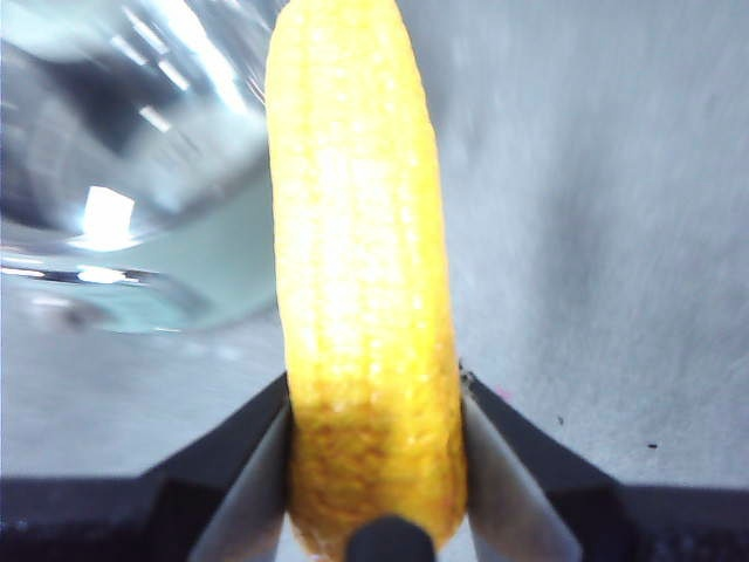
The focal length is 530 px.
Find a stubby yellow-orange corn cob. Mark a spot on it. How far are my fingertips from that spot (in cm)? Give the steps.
Where the fingertips would meet: pixel (383, 380), depth ~ 13.4 cm
Stubby yellow-orange corn cob: pixel (357, 205), depth ~ 10.0 cm
Ahead = object depth - fingertip depth = 10.0 - 13.4 = -3.4 cm
Right of the fingertips ~ -0.5 cm
Down from the fingertips ~ -4.0 cm
Total distance = sqrt(ahead**2 + right**2 + down**2) = sqrt((-3.4)**2 + (-0.5)**2 + (-4.0)**2) = 5.3 cm
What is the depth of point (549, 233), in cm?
36.3
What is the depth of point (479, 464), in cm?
10.1
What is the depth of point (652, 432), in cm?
31.2
